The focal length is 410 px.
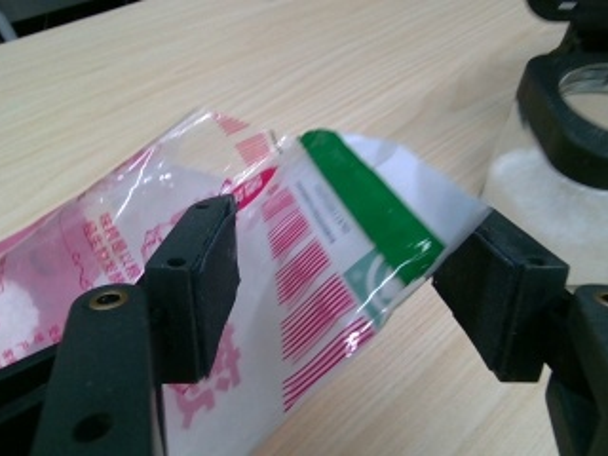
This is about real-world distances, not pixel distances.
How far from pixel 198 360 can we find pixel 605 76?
0.20 m

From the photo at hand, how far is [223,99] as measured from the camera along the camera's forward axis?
1.040 feet

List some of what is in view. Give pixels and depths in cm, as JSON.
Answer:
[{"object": "jar", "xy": [593, 219], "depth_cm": 16.2}]

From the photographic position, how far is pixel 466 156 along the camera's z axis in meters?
0.26

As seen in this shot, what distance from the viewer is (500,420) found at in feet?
0.53

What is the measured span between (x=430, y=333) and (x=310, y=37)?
301mm

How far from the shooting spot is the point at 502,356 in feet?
0.25

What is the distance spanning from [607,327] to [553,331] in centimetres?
1.1

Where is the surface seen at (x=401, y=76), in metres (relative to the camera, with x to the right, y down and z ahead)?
(0.079, -0.121, 0.329)

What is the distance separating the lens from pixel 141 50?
0.38 m

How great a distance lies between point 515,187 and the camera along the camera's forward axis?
0.19m

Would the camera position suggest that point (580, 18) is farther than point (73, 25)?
No

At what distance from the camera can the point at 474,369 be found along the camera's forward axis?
17.3 cm

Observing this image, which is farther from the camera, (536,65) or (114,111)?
(114,111)

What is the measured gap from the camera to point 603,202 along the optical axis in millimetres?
153

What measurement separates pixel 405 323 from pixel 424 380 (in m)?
0.03

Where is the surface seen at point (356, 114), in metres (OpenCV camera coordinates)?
(0.038, -0.081, 0.297)

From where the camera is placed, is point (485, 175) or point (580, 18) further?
point (485, 175)
